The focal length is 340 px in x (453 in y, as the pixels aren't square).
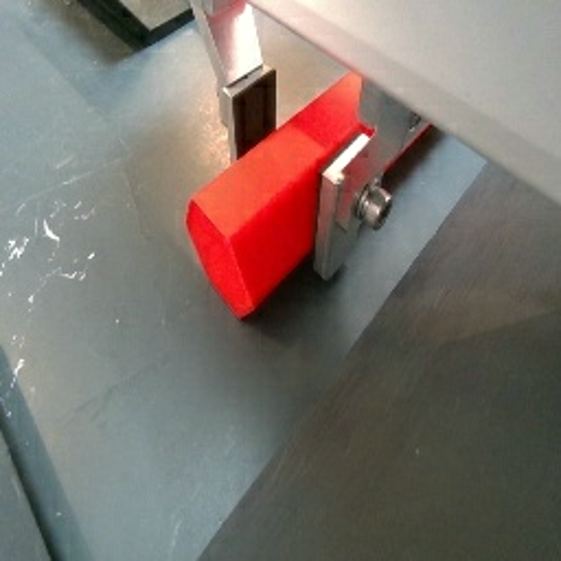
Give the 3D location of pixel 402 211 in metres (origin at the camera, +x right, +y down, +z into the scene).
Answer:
(0.061, -0.025, 0.162)

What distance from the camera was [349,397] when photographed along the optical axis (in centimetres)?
10.4

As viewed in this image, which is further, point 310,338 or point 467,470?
point 310,338

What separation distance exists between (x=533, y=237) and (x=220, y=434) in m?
0.110

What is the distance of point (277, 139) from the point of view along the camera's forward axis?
0.438 ft

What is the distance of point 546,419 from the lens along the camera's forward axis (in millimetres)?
62

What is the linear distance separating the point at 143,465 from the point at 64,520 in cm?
2.6

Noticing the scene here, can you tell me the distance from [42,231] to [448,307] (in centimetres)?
17.3

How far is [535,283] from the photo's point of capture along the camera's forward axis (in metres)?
0.088

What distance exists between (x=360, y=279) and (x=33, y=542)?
0.128 m

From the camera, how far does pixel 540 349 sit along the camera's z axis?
0.073m

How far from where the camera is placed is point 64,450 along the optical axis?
116 millimetres

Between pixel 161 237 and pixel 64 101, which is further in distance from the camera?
pixel 64 101

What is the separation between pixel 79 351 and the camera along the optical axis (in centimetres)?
13.3

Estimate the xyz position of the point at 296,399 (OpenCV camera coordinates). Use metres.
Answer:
(0.008, 0.032, 0.123)

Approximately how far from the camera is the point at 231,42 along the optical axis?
134mm

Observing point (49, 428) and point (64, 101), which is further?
point (64, 101)

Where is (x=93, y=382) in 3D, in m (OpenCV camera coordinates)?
(-0.068, 0.029, 0.127)

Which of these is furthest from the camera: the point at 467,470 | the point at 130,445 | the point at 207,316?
the point at 207,316

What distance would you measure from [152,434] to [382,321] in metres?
0.087

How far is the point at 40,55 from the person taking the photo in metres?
0.227

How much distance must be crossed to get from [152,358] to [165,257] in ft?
0.120

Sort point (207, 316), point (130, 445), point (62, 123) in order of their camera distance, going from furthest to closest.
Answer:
point (62, 123), point (207, 316), point (130, 445)
